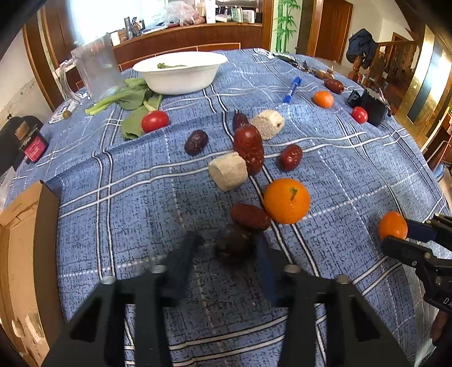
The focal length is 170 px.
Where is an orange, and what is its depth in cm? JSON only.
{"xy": [286, 198], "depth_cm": 11.5}
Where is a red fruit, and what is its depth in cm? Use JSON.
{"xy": [156, 120], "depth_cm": 17.3}
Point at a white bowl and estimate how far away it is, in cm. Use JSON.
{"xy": [193, 77], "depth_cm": 20.5}
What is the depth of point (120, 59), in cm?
54.5
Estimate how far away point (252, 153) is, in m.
0.14
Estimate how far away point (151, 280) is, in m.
0.07
